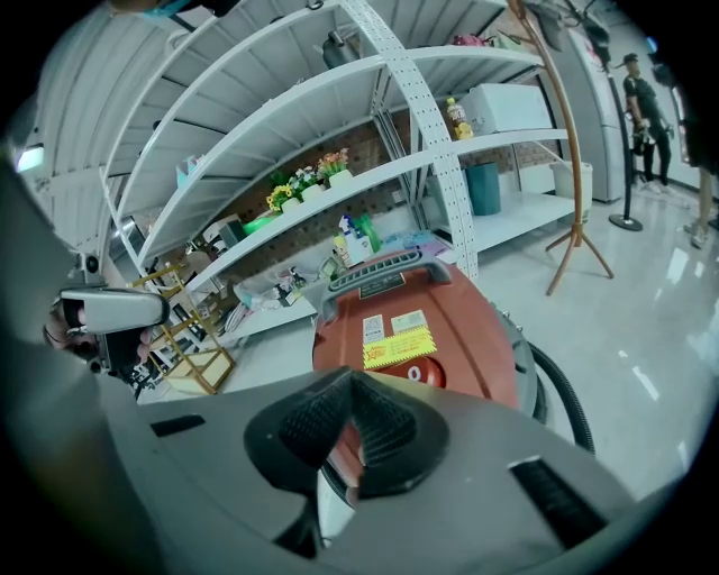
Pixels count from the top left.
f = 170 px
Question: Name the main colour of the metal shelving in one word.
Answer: White

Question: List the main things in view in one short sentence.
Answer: There are metal shelves, potted flowers, bottles, a machine with a handle and a hose, a wooden stand, a person and a gripper.

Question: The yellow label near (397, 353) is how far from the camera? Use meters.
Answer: I'd estimate 0.136 m.

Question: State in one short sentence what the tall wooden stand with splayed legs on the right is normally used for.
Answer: It is normally used for hanging coats, hats or bags.

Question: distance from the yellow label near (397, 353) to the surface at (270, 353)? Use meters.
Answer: approx 1.056 m

